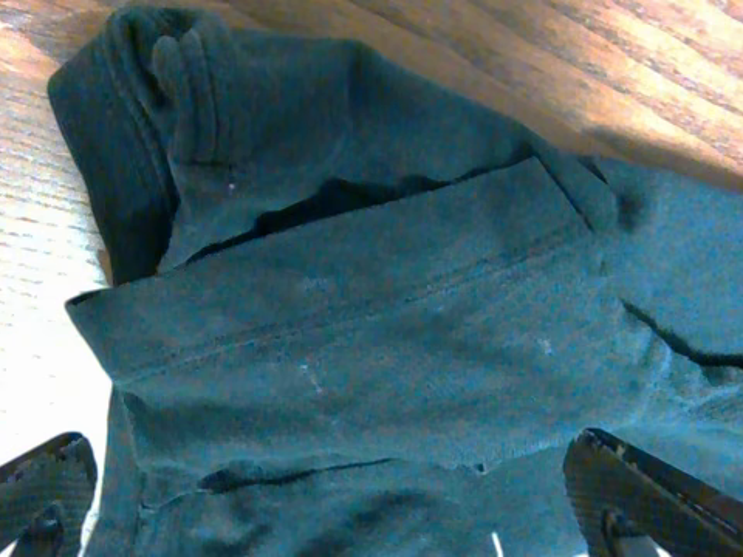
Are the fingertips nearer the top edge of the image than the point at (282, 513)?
Yes.
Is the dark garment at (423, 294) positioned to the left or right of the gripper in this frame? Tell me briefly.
Right, I think.
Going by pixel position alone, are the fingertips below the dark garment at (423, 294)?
Yes.
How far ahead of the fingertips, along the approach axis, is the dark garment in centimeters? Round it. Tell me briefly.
The dark garment is 4 centimeters ahead.
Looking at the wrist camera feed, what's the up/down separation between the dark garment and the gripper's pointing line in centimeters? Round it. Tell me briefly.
Just 1 centimeter up.
